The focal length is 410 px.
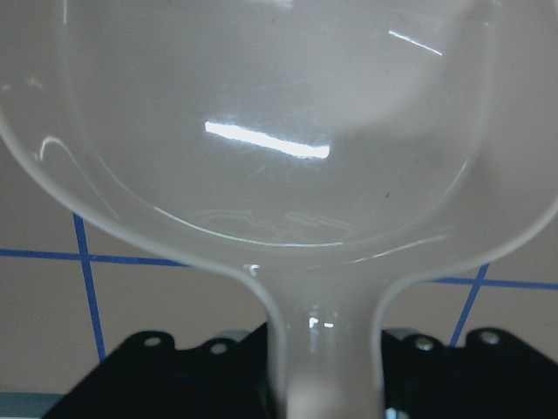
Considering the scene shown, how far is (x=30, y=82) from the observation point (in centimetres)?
16.0

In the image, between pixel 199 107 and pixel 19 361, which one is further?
pixel 19 361

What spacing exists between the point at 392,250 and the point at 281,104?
92 millimetres

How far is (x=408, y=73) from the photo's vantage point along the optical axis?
212mm

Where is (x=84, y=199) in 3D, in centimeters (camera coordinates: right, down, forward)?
(-7.1, -0.3, 14.3)

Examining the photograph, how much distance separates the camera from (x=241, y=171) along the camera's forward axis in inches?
8.23

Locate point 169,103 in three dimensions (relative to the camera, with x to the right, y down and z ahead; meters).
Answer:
(-0.058, -0.052, 0.201)

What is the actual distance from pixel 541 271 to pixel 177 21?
1.684 feet

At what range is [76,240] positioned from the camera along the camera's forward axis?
457 mm

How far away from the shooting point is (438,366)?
0.10 metres

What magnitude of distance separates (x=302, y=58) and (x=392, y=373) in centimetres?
15.8

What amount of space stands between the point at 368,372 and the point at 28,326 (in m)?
0.55

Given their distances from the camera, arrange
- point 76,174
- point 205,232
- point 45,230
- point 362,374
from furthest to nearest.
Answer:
point 45,230 → point 205,232 → point 76,174 → point 362,374

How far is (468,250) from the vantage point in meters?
0.16

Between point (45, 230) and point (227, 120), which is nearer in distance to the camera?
point (227, 120)

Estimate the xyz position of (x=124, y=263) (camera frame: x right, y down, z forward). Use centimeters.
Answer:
(-18.8, 6.4, 47.4)

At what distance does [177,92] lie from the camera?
20.2cm

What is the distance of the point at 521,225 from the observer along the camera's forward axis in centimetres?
16.4

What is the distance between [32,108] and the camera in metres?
0.16

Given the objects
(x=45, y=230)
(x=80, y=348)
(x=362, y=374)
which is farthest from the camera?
(x=80, y=348)

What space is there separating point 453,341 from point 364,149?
1.457ft

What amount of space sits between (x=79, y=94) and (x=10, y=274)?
396mm

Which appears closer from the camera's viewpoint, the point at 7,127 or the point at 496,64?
the point at 7,127
